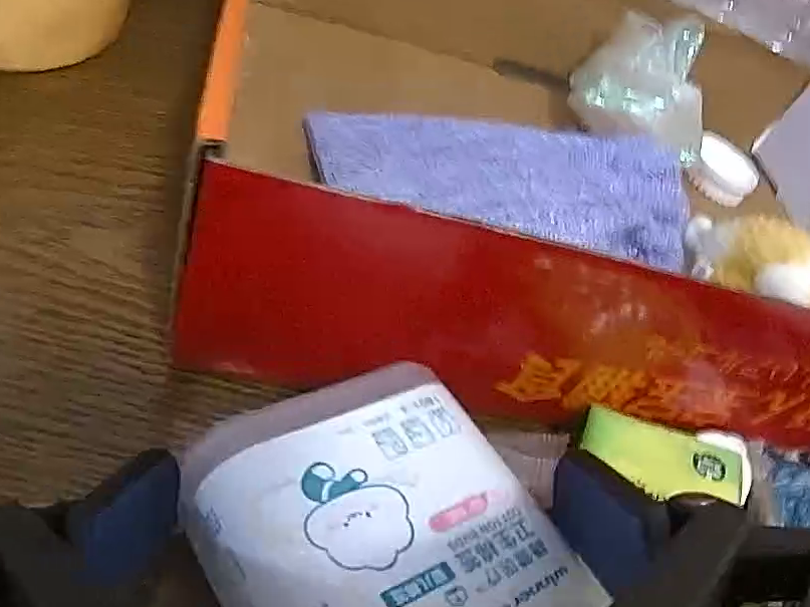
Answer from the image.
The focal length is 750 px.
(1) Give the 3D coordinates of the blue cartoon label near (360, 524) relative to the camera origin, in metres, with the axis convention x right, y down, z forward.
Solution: (-0.002, 0.041, 0.122)
